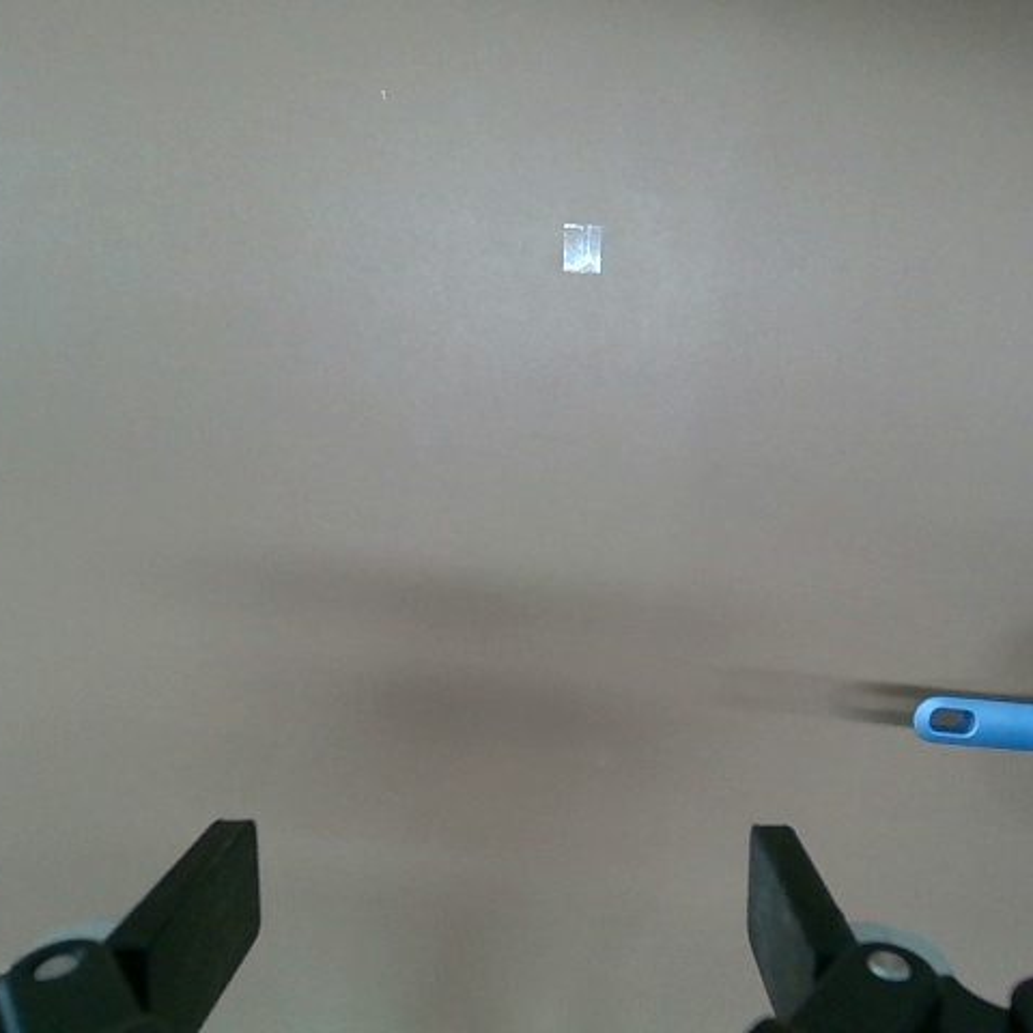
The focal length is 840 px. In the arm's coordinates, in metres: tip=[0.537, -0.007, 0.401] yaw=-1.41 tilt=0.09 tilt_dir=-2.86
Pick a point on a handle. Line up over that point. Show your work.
Handle: pixel (947, 719)
Going straight down, the gripper lands at: (538, 513)
Gap right in the image ≈ 0.249 m
Gap up in the image ≈ -0.120 m
Image right, in the arm's axes = (cos(yaw), sin(yaw)) = (cos(-1.41), sin(-1.41)) = (0.160, -0.987)
Image up, in the arm's axes = (-sin(yaw), cos(yaw)) = (0.987, 0.160)
Move = gap right · image right + gap up · image up = 0.249 · (0.160, -0.987) + (-0.120) · (0.987, 0.160) = (-0.079, -0.265) m
New position = tip + move = (0.537, -0.007) + (-0.079, -0.265) = (0.458, -0.272) m
Length of the move = √((-0.079)² + (-0.265)²) = 0.277 m
Lined up to begin with (within 0.02 m)? 0.277 ≥ 0.02, so no
